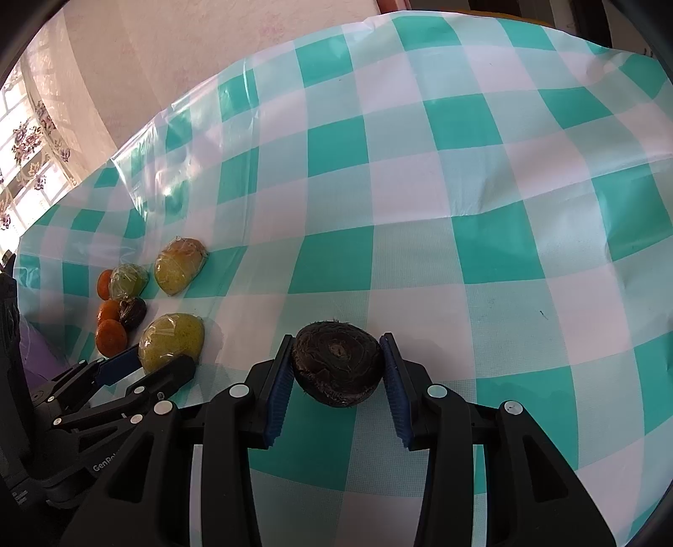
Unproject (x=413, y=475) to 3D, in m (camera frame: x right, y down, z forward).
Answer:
(0.033, 0.086, 0.086)

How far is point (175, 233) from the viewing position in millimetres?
283

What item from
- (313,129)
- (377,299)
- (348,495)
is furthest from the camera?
(313,129)

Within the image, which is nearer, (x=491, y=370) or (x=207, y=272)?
(x=491, y=370)

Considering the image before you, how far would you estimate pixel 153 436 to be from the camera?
5.1cm

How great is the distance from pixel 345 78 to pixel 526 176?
0.628 ft

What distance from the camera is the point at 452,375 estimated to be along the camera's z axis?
0.364 feet

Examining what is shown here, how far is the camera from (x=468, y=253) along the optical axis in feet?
0.498

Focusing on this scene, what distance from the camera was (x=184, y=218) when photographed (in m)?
0.281

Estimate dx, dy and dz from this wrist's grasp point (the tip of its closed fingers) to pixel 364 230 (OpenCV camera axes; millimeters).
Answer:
(18, -73, 60)

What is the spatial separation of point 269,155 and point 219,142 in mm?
90

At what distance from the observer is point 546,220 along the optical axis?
0.417ft

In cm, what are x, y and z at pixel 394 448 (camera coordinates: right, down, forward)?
(2.5, 7.6, 9.7)

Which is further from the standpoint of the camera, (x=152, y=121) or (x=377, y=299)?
(x=152, y=121)

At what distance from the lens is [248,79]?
228 millimetres

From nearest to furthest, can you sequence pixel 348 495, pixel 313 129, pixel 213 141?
pixel 348 495, pixel 313 129, pixel 213 141

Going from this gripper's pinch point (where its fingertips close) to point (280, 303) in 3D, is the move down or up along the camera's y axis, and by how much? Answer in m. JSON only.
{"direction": "up", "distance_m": 0.021}

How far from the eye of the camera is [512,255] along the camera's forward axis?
139mm

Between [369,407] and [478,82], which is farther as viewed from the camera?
[478,82]

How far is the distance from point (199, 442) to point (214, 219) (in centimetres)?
24.5

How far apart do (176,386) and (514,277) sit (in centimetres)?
22.0

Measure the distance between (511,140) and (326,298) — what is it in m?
0.190

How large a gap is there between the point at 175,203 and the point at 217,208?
0.314 feet

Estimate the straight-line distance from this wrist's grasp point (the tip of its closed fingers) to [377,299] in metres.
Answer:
0.040

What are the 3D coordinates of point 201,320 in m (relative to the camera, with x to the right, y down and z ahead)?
(-0.108, 0.032, 0.183)

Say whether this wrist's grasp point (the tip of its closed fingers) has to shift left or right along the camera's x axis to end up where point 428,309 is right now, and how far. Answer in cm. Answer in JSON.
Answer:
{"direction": "right", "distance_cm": 4.9}

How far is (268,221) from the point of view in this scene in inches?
8.96
